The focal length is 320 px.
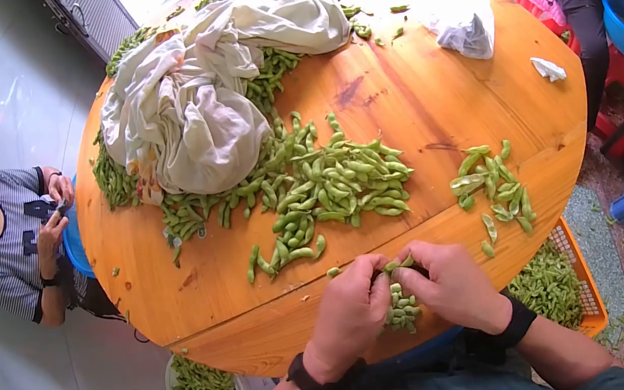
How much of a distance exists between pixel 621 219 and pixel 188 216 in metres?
1.57

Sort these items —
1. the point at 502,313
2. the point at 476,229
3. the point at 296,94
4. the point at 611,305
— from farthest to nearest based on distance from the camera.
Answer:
the point at 611,305 > the point at 296,94 > the point at 476,229 > the point at 502,313

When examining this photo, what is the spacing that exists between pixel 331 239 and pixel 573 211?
3.808ft

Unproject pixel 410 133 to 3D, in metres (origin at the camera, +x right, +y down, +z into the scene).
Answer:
(0.146, -0.091, 0.444)

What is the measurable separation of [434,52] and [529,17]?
0.26 meters

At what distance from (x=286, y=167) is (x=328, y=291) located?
22.7cm

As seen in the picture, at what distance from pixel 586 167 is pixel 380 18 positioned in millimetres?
1192

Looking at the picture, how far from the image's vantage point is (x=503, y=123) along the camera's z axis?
15.90 inches

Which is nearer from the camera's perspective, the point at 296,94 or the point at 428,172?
the point at 428,172

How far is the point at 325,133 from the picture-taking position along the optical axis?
0.49m

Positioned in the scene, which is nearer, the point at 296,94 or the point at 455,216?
the point at 455,216

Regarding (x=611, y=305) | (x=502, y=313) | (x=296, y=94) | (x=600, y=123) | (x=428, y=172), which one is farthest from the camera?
(x=600, y=123)

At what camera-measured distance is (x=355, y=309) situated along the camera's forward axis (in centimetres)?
28.6

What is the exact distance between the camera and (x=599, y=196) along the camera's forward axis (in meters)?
0.93

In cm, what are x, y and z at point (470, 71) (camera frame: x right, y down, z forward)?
(26.4, -21.1, 45.6)

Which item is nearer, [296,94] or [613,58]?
[296,94]

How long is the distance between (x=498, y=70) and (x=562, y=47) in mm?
185

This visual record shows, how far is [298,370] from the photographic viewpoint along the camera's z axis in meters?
0.30

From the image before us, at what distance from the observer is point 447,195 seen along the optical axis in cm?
39.6

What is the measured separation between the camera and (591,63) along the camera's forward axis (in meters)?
0.69

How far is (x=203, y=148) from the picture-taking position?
0.42 m

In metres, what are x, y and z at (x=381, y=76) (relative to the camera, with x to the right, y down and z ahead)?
(0.114, -0.203, 0.500)

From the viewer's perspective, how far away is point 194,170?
43.7cm
